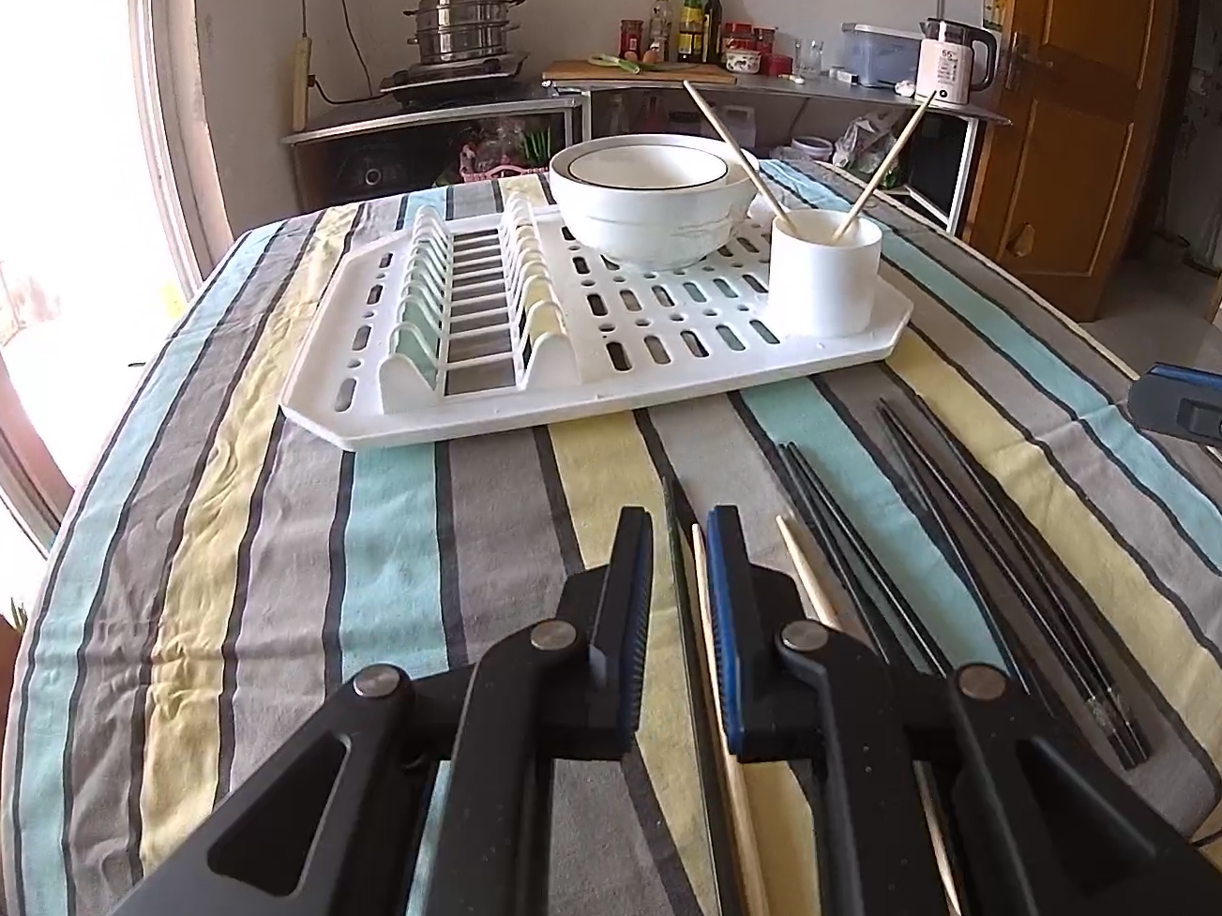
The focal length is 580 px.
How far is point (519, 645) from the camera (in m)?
0.075
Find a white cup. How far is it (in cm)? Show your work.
Position in the image: (823, 289)
Edge pixels: (771, 271), (877, 277)
Apparent size = √((877 - 771)² + (277 - 271)²) = 106 px
Physical size ≈ 6.4 cm
Distance = focal length · physical size / apparent size = 580 · 6.4 / 106 = 35.0 cm
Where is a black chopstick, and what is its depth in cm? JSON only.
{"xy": [1100, 695], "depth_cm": 16.2}
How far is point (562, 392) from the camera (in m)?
0.291
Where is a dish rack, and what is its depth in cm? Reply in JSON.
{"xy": [464, 326], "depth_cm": 35.0}
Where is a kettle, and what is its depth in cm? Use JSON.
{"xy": [949, 43], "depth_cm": 116.0}
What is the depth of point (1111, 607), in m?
0.197
